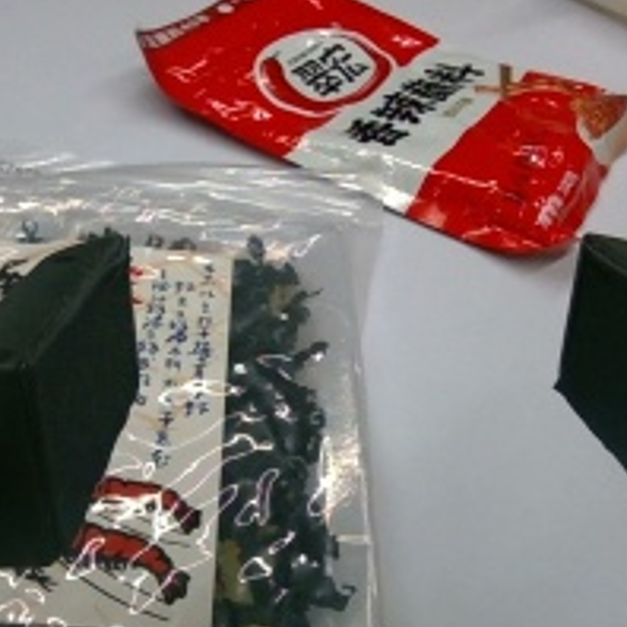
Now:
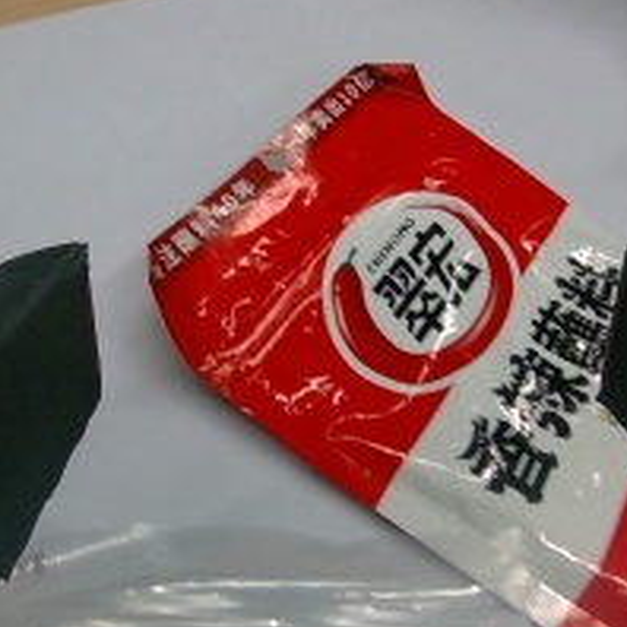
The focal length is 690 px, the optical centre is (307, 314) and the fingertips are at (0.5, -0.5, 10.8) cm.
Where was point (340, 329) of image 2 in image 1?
[267, 86]
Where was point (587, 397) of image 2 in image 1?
[434, 109]
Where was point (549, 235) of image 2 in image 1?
[422, 53]
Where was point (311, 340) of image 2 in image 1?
[246, 89]
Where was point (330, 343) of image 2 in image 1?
[259, 92]
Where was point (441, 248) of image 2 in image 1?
[342, 56]
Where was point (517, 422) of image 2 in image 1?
[384, 120]
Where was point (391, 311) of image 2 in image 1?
[303, 82]
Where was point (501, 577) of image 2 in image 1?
[368, 188]
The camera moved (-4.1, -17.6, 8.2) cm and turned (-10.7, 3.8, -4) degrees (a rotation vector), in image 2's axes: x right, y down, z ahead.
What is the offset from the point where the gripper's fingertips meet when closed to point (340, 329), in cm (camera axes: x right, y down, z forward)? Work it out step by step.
In image 1: (267, 86)
Lens distortion: small
Without the rotation = (267, 86) rotated by (10.7, -3.8, 4) degrees = (238, -74)
Parallax in y = -74 - 329 = -403 px
Pixels from centre = -74 - 314 = -388 px
Depth = (focal length * move down - pixels from centre * move ahead) / parallax = (690 * (-17.6) - (-388) * 8.2) / (-403) = (-12144 - (-3181.6)) / (-403) = -8962.4 / (-403) = 22.2 cm
Right of the camera = (x - centre x) * depth / focal length = (340 - 307) * 22.2 / 690 = 1.1 cm
Down from the camera = (y - centre y) * depth / focal length = (329 - 314) * 22.2 / 690 = 0.5 cm
Offset = (right, down, depth) - fingertips = (1.1, 0.5, 22.2) - (0.5, -0.5, 10.8) = (0.6, 1.0, 11.4) cm
Would the fingertips close on that exact spot? no
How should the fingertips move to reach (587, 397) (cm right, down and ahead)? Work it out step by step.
In image 1: (434, 109)
Lens distortion: small
Without the rotation = (434, 109) rotated by (10.7, -3.8, 4) degrees = (414, -29)
Parallax in y = -29 - 397 = -426 px
Pixels from centre = -29 - 314 = -343 px
Depth = (focal length * move down - pixels from centre * move ahead) / parallax = (690 * (-17.6) - (-343) * 8.2) / (-426) = (-12144 - (-2812.6)) / (-426) = -9331.4 / (-426) = 21.9 cm
Right of the camera = (x - centre x) * depth / focal length = (587 - 307) * 21.9 / 690 = 8.9 cm
Down from the camera = (y - centre y) * depth / focal length = (397 - 314) * 21.9 / 690 = 2.6 cm
Offset = (right, down, depth) - fingertips = (8.9, 2.6, 21.9) - (0.5, -0.5, 10.8) = (8.4, 3.1, 11.1) cm
Would the fingertips close on that exact spot? no
